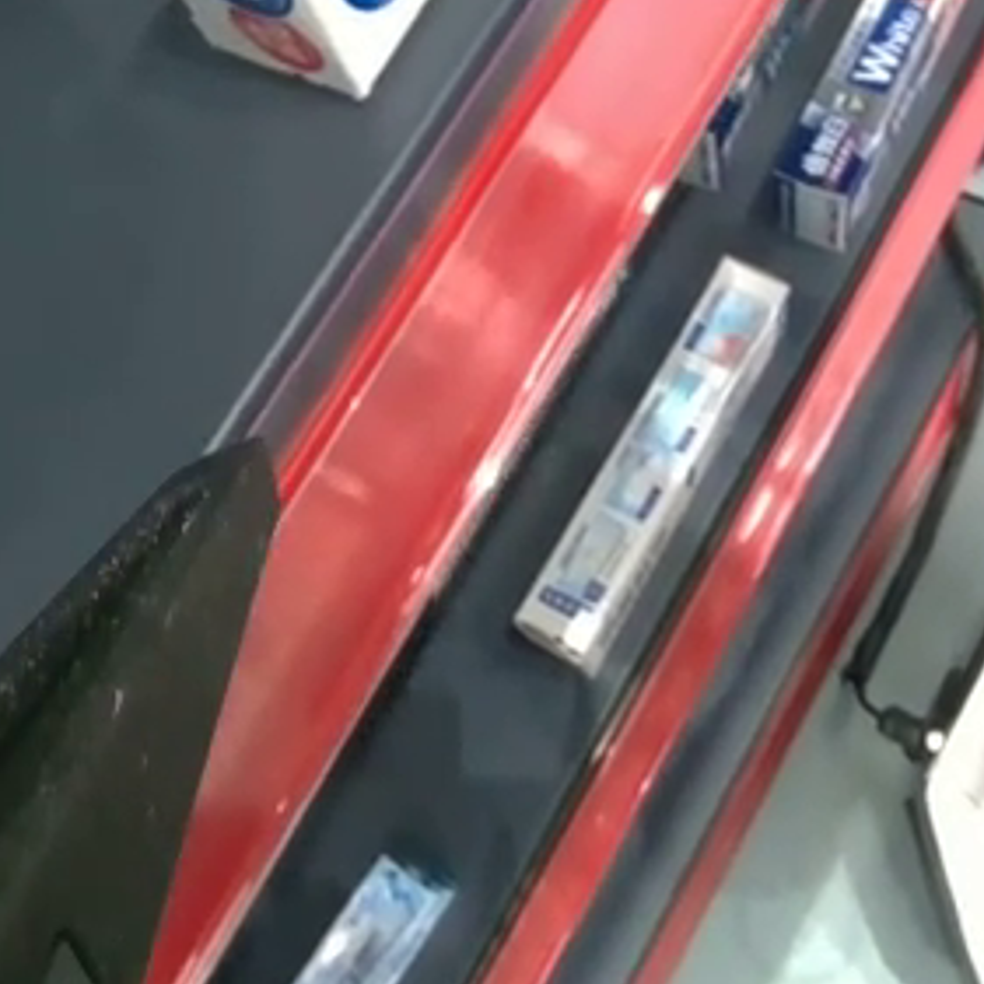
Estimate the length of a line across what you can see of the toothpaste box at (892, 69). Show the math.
Actual size ≈ 4.8 cm
Opposite edges: (843, 46), (922, 84)
Size in pixels = sqrt((922 - 843)^2 + (84 - 46)^2) = 88 px
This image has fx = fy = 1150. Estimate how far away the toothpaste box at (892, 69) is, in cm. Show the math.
Distance from the camera = focal length * actual size / size in pixels = 1150 * 4.8 / 88 = 62.7 cm
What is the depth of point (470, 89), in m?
0.205
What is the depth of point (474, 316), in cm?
20.7
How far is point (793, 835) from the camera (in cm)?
99.6
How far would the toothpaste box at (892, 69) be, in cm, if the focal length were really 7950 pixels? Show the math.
Distance from the camera = focal length * actual size / size in pixels = 7950 * 4.8 / 88 = 433.6 cm
